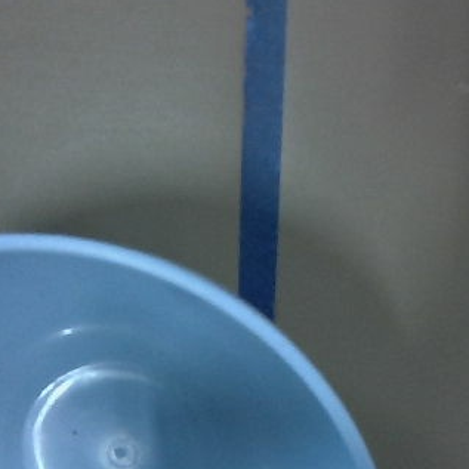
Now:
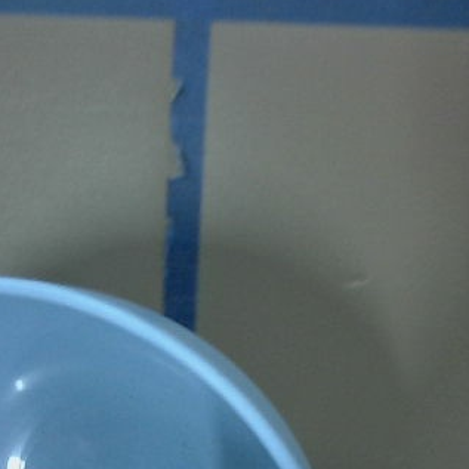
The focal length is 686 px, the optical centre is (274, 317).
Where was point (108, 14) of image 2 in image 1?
out of view
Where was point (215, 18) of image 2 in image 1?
out of view
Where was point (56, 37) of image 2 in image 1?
out of view
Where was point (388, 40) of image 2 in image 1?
out of view
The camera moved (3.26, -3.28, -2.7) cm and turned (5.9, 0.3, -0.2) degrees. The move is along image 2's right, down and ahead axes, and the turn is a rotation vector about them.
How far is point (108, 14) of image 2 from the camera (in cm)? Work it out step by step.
In image 1: out of view, so can't triangulate
Depth: about 18.9 cm
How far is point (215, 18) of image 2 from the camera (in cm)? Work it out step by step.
In image 1: out of view, so can't triangulate
Depth: about 18.8 cm
